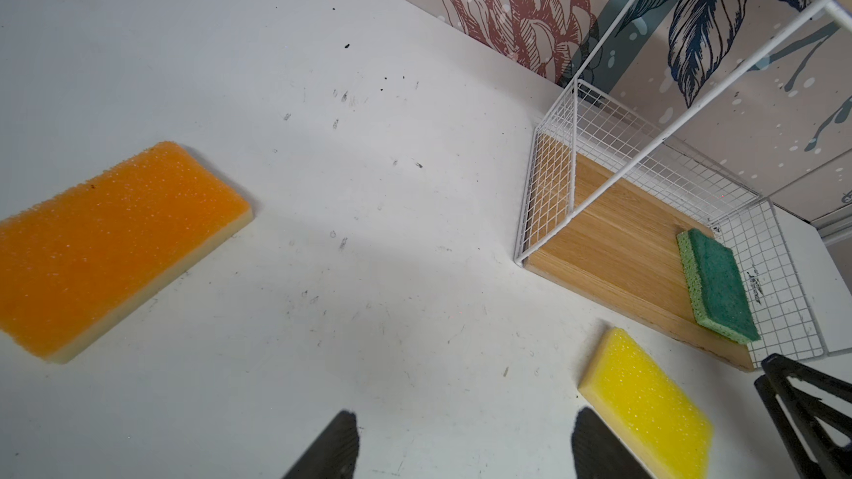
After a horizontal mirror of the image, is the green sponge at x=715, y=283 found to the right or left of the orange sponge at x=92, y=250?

Left

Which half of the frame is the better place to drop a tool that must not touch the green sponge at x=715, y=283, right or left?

Left

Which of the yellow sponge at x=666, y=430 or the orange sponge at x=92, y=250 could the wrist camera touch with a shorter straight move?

The orange sponge

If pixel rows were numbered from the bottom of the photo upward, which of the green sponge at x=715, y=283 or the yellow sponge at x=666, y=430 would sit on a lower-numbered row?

The yellow sponge

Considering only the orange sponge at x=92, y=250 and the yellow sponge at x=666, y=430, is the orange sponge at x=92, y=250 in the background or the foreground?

The foreground

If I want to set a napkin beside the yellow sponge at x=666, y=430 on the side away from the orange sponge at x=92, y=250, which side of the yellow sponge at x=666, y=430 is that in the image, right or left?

Right

